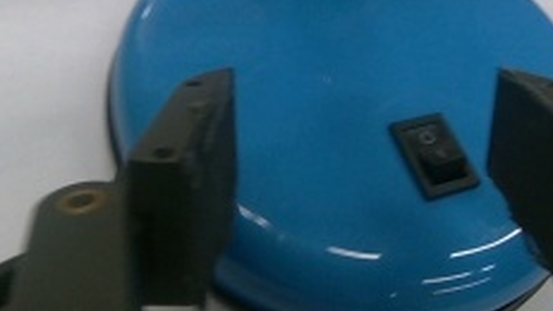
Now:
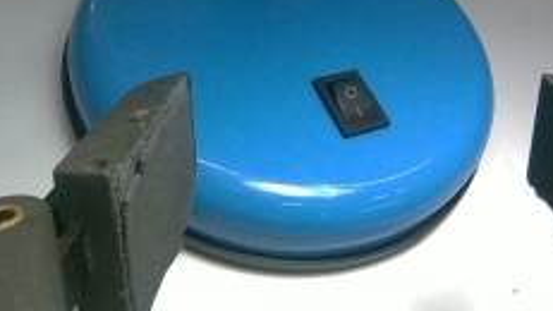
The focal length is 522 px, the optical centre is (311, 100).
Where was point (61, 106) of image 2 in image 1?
[104, 133]
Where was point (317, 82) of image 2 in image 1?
[394, 127]
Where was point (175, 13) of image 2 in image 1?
[233, 35]
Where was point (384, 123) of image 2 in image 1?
[472, 183]
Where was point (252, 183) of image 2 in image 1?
[312, 247]
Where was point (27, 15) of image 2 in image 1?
[75, 26]
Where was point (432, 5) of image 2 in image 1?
[527, 32]
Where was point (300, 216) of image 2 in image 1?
[367, 293]
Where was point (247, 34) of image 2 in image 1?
[313, 63]
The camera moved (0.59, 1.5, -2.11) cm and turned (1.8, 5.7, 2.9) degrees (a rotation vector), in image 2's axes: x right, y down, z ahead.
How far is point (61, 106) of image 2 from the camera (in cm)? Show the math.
In image 1: (104, 133)
Lens distortion: small
Corrected for the turn = (104, 133) rotated by (-1.8, -5.7, -2.9) degrees = (43, 164)
Parallax in y = 164 − 106 = 58 px
Pixels from centre = 164 − 100 = 64 px
Depth = (focal length × move down − pixels from centre × move ahead) / parallax = (522 × 1.5 − 64 × (-2.11)) / 58 = (783 − (-135.04)) / 58 = 918.04 / 58 = 15.8 cm
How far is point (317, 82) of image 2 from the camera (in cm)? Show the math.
In image 1: (394, 127)
Lens distortion: small
Corrected for the turn = (394, 127) rotated by (-1.8, -5.7, -2.9) degrees = (343, 140)
Parallax in y = 140 − 82 = 58 px
Pixels from centre = 140 − 100 = 40 px
Depth = (focal length × move down − pixels from centre × move ahead) / parallax = (522 × 1.5 − 40 × (-2.11)) / 58 = (783 − (-84.4)) / 58 = 867.4 / 58 = 15.0 cm
